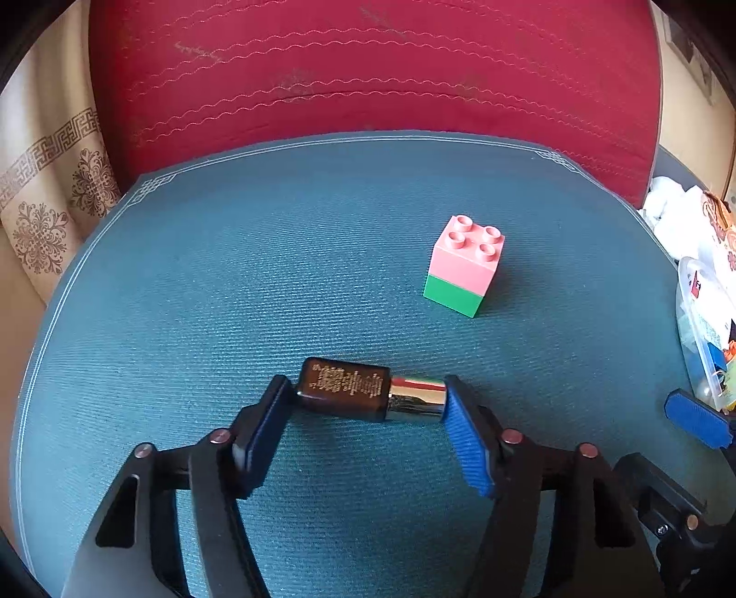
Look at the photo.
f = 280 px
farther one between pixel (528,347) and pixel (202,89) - pixel (202,89)
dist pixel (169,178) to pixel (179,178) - 3.3 cm
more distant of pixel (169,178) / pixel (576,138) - pixel (576,138)
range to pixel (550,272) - 17.3 cm
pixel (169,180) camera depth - 31.0 cm
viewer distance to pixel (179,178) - 30.7 cm
